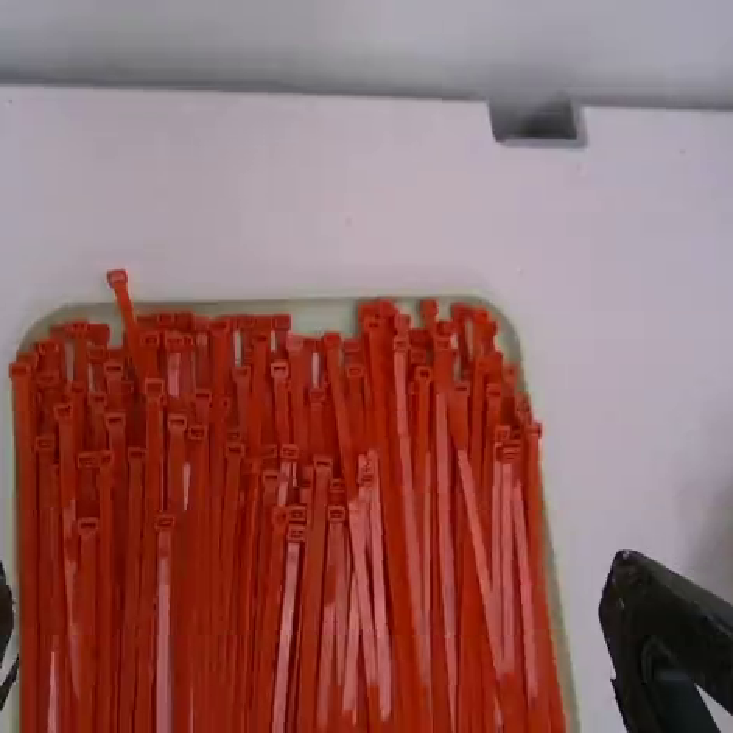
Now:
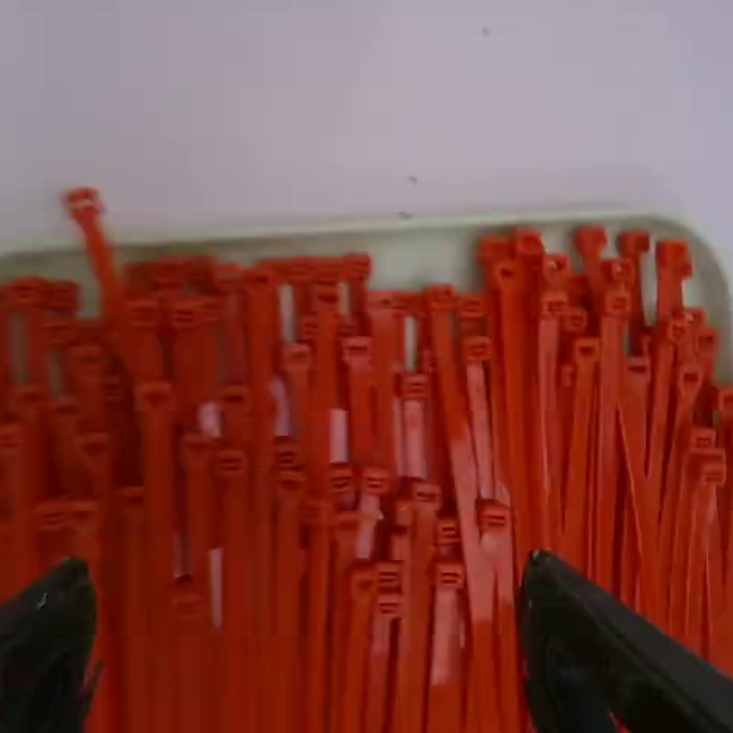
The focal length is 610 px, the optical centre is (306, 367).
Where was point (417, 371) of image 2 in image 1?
[319, 386]
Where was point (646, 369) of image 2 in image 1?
[467, 389]
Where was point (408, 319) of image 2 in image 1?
[314, 355]
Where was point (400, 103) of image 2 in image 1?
[312, 226]
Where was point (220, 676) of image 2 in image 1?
[185, 571]
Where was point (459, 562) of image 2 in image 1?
[344, 505]
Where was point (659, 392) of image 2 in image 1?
[475, 403]
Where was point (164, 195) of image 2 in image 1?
[164, 276]
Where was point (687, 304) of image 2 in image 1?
[495, 350]
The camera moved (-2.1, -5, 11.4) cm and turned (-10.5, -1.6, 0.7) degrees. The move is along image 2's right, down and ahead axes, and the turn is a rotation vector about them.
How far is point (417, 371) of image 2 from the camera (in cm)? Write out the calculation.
In image 1: (319, 386)
Lens distortion: small
Without the rotation = (319, 386) rotated by (10.5, 1.6, -0.7) degrees = (336, 273)
Parallax in y = 273 - 371 = -98 px
Pixels from centre = 273 - 367 = -94 px
Depth = (focal length · move down - pixels from centre · move ahead) / parallax = (610 · (-5) - (-94) · 11.4) / (-98) = (-3050 - (-1071.6)) / (-98) = -1978.4 / (-98) = 20.2 cm
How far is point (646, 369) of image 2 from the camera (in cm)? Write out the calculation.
In image 1: (467, 389)
Lens distortion: small
Without the rotation = (467, 389) rotated by (10.5, 1.6, -0.7) degrees = (487, 274)
Parallax in x = 487 - 646 = -159 px
Pixels from centre = 487 - 306 = 181 px
Depth = (focal length · move right - pixels from centre · move ahead) / parallax = (610 · (-2.1) - 181 · 11.4) / (-159) = (-1281 - 2063.4) / (-159) = -3344.4 / (-159) = 21.0 cm
